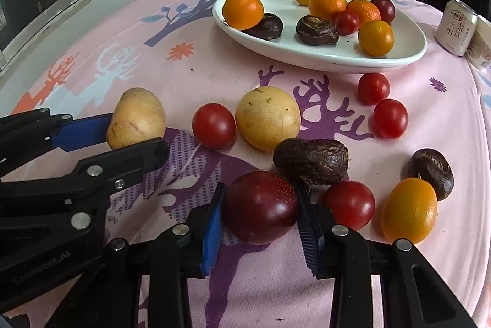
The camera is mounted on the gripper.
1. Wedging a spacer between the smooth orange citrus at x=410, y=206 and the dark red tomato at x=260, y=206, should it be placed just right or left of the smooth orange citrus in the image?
Left.
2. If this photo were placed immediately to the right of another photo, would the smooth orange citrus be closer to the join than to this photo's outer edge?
No.
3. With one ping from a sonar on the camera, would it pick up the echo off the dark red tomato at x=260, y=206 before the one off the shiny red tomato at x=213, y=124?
Yes.
